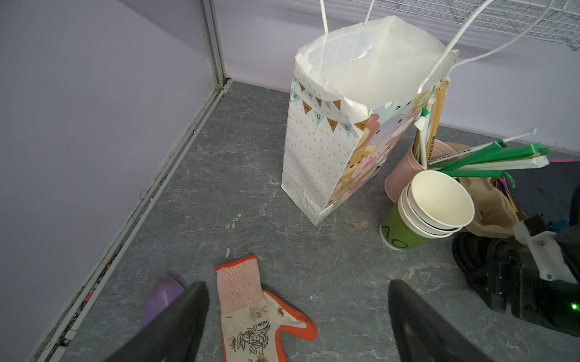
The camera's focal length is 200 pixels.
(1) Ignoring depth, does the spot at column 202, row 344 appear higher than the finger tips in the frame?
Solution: No.
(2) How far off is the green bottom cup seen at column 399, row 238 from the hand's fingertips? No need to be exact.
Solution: 32 centimetres.
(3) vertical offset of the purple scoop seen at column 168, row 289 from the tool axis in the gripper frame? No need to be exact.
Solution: Down 20 centimetres.
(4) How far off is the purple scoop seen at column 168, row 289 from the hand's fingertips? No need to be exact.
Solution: 31 centimetres.
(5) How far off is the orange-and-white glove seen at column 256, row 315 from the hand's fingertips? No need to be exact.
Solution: 26 centimetres.
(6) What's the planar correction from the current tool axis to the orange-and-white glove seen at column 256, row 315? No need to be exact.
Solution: Left 5 centimetres and down 22 centimetres.
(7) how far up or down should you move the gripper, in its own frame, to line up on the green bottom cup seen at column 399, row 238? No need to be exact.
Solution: Down 16 centimetres.
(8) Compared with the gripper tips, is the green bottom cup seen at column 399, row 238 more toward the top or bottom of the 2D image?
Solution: Top.
